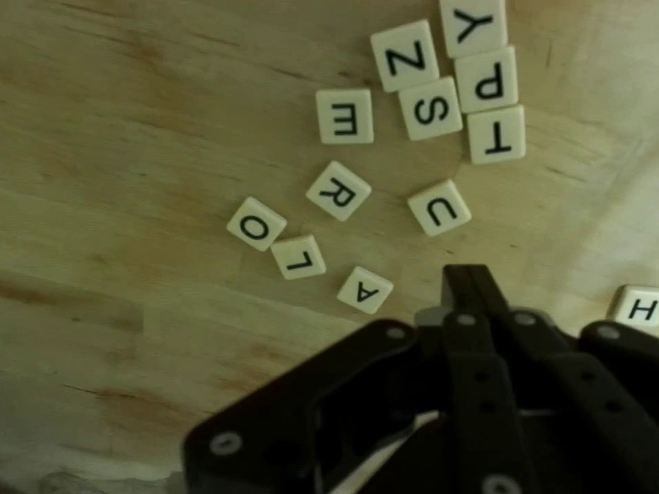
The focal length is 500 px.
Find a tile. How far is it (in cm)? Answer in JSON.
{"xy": [403, 49], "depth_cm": 15.9}
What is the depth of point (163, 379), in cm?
26.9
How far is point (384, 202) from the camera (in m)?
0.20
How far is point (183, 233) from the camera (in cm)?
21.3
